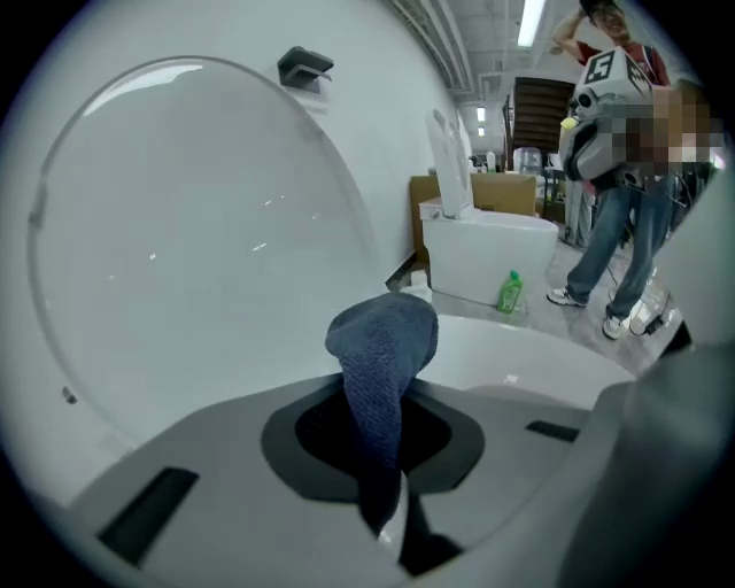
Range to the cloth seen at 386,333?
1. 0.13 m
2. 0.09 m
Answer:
2. 0.09 m
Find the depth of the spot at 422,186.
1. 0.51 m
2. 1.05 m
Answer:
2. 1.05 m
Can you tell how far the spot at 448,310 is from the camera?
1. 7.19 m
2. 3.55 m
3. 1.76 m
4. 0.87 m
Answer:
4. 0.87 m
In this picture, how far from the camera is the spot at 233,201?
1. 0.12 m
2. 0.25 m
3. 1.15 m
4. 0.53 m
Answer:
1. 0.12 m
